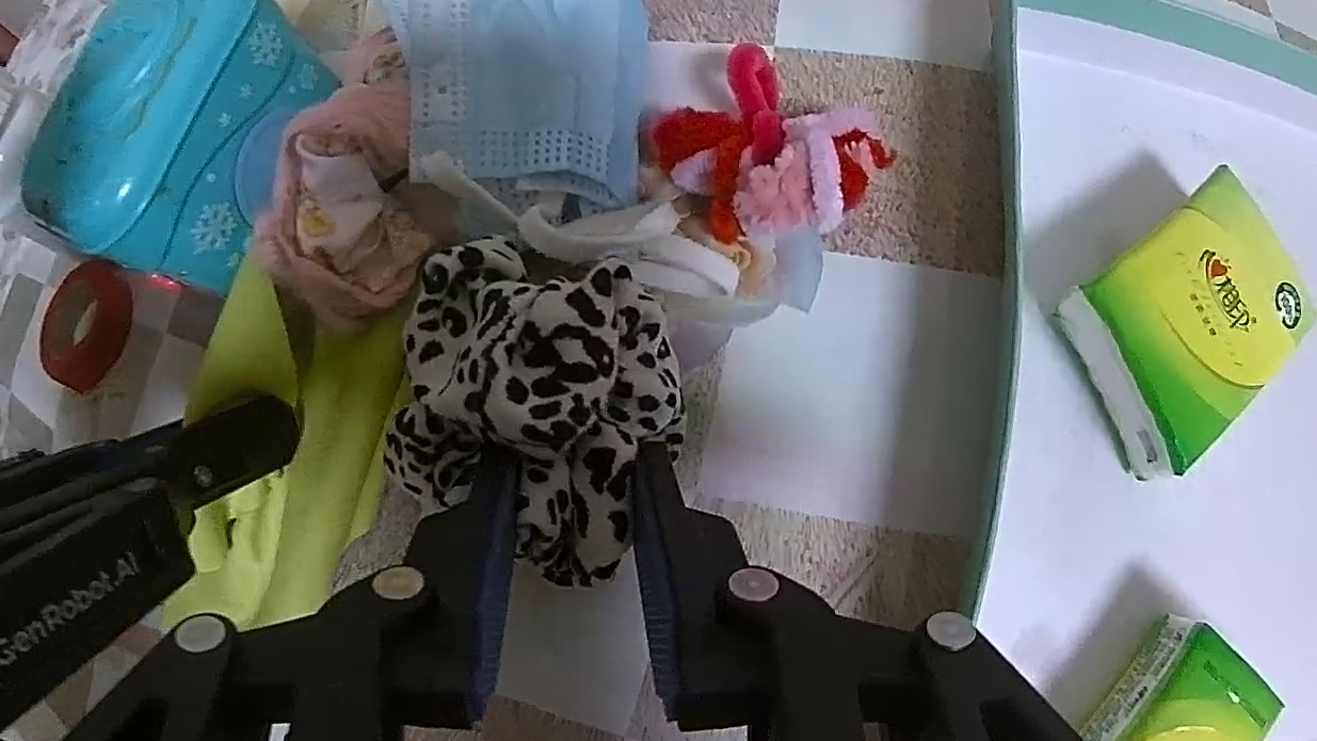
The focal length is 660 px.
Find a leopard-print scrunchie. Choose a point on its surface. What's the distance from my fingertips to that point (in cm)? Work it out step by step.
Where the fingertips would meet: pixel (571, 466), depth ~ 12.9 cm
Leopard-print scrunchie: pixel (545, 357), depth ~ 11.5 cm
Forward = object depth - fingertip depth = 11.5 - 12.9 = -1.4 cm
Right of the fingertips ~ -0.5 cm
Down from the fingertips ~ -2.4 cm
Total distance = sqrt(forward**2 + right**2 + down**2) = sqrt((-1.4)**2 + (-0.5)**2 + (-2.4)**2) = 2.8 cm
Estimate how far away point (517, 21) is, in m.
0.152
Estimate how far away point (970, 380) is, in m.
0.127
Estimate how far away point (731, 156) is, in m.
0.146
